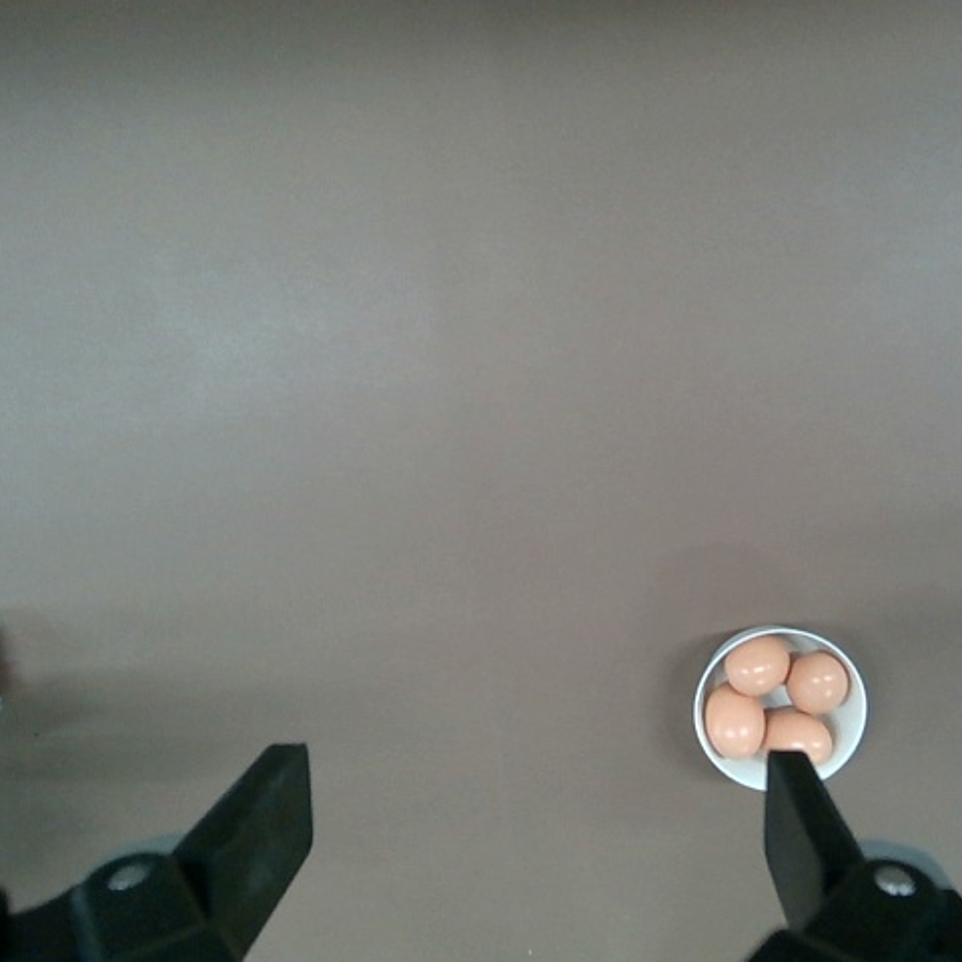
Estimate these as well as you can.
[request] Tapping the orange-brown egg at <816, 680> on its left edge sends it which way, toward the centre or away from the centre of the image?
[reply] away from the centre
[request] Which way should I slide the crop box to centre the orange-brown egg at <816, 680>, left or right?
[reply] right
